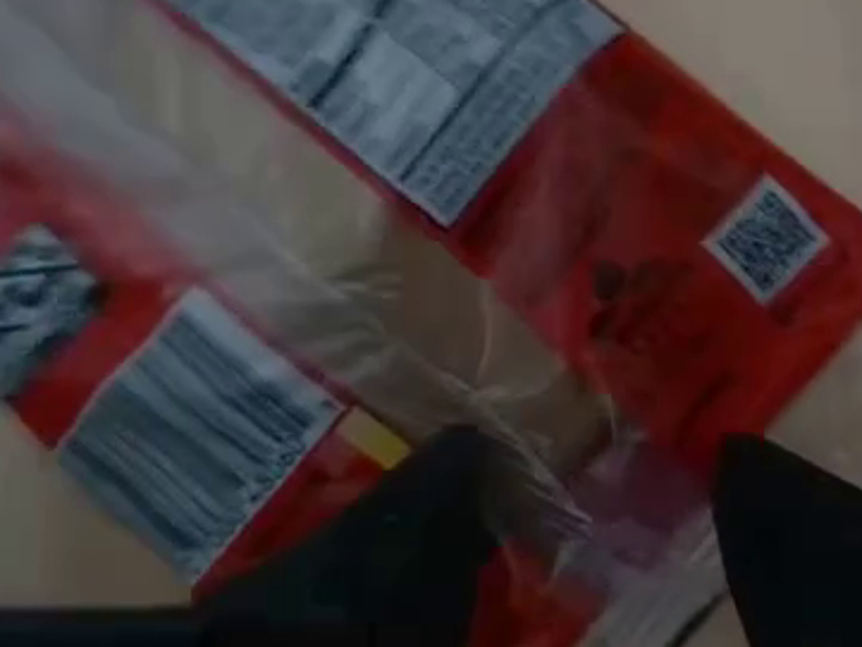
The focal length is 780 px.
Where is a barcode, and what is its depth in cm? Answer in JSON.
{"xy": [208, 418], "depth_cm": 10.7}
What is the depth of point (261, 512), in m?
0.106
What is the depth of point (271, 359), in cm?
10.6
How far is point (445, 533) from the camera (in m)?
0.079
